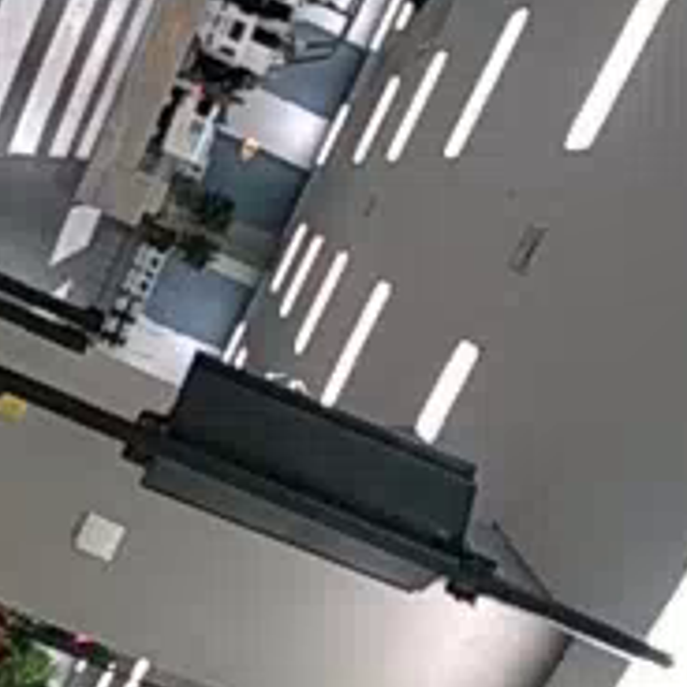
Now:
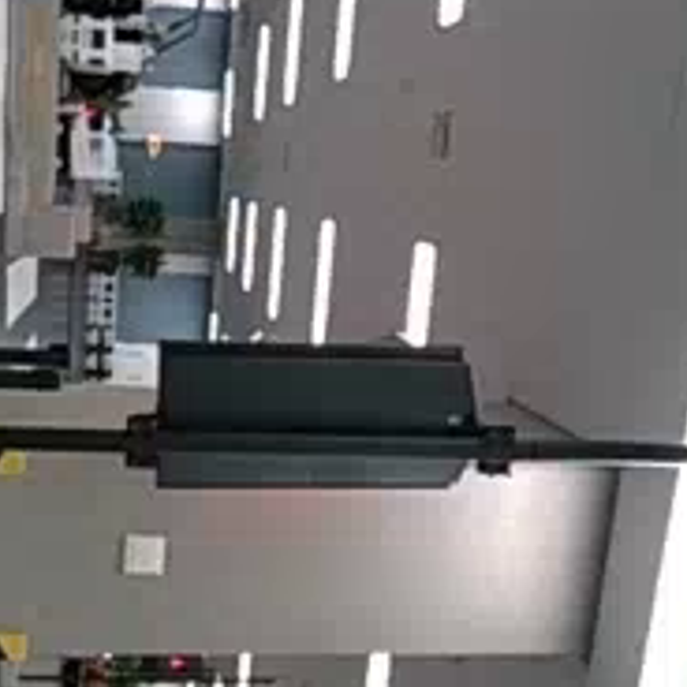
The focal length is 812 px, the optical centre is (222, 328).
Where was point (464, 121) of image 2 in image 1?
[553, 245]
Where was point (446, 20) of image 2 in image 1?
[572, 144]
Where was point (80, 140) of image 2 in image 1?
[183, 117]
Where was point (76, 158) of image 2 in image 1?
[173, 133]
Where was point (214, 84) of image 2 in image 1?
[327, 112]
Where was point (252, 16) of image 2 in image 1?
[387, 63]
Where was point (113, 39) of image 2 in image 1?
[251, 36]
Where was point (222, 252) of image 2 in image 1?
[272, 270]
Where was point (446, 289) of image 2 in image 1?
[475, 397]
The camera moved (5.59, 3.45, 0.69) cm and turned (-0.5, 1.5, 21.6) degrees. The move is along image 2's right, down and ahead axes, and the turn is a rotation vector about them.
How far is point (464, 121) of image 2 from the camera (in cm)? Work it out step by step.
Match in image 1: (553, 245)
Lens distortion: small
Without the rotation = (553, 245) rotated by (0.5, -1.5, -21.6) degrees = (475, 128)
Disparity in x = 475 - 464 = 11 px
Pixels from centre = 475 - 222 = 253 px
Depth = (focal length * move right - pixels from centre * move ahead) / disparity = (812 * 5.59 - 253 * 0.69) / 11 = (4539.08 - 174.57) / 11 = 4364.51 / 11 = 396.8 cm
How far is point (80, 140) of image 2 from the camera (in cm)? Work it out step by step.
Match in image 1: (183, 117)
Lens distortion: small
Without the rotation = (183, 117) rotated by (0.5, -1.5, -21.6) degrees = (85, 142)
Disparity in x = 85 - 80 = 5 px, too small to triangulate
Depth by eye ~ 885.2 cm
